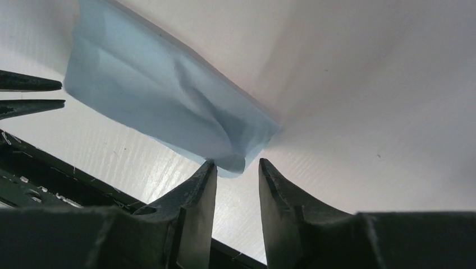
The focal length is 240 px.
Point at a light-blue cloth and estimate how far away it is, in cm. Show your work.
Position in the image: (136, 78)
Opposite edges: (73, 38), (256, 155)
Size in pixels = √((256 − 73)² + (155 − 38)²) = 217 px
Real size ≈ 13.6 cm
Depth = focal length × real size ÷ size in pixels = 240 × 13.6 ÷ 217 = 15.0 cm
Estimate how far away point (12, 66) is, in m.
0.161
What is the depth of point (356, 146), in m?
0.151
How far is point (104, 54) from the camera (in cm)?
14.7
